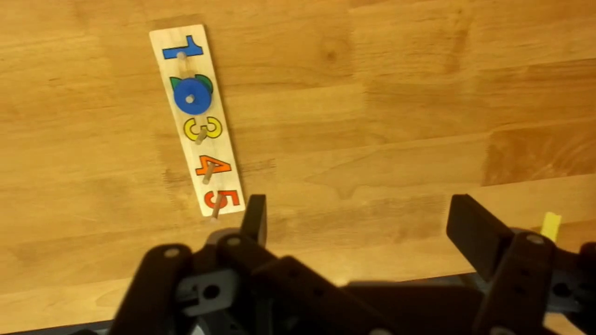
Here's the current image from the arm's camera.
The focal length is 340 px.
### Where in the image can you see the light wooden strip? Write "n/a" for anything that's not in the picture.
[219, 148]

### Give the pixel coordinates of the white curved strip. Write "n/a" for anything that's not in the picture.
n/a

